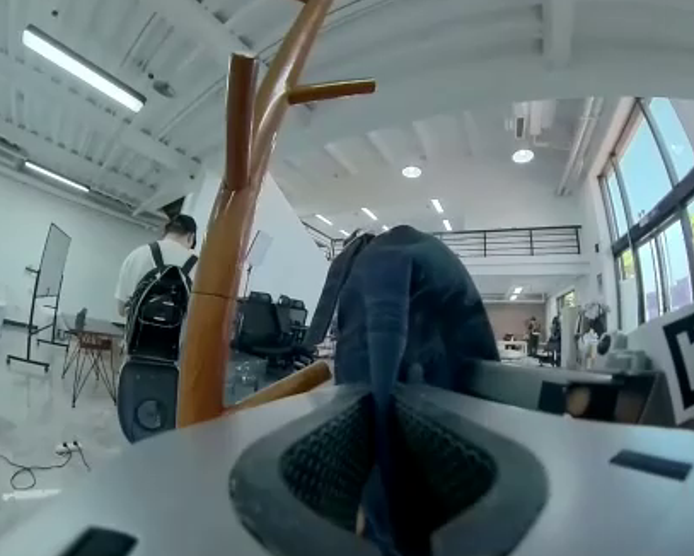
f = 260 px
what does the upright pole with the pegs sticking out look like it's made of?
varnished wood

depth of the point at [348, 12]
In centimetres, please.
Approximately 111 centimeters.

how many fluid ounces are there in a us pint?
there are 16 fluid ounces in a us pint.

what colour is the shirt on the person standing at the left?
the shirt is white.

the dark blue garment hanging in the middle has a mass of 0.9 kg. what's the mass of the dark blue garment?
0.9 kg

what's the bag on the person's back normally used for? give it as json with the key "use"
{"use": "carrying personal belongings"}

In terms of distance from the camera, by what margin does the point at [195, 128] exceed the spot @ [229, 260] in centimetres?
Approximately 222 centimeters.

